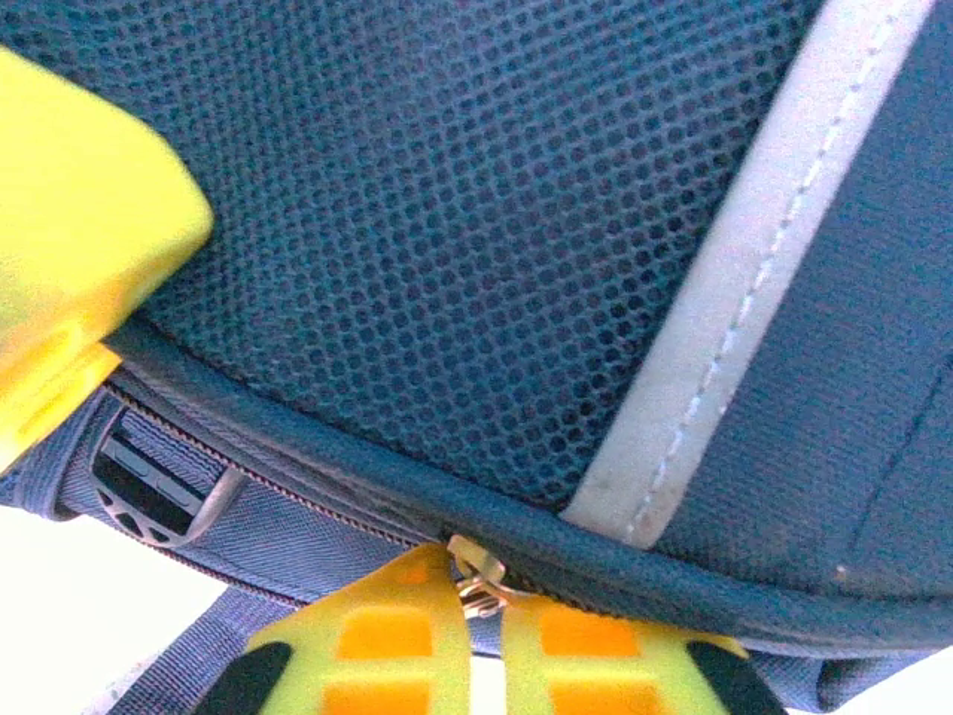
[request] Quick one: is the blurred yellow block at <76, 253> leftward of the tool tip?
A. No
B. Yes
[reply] B.
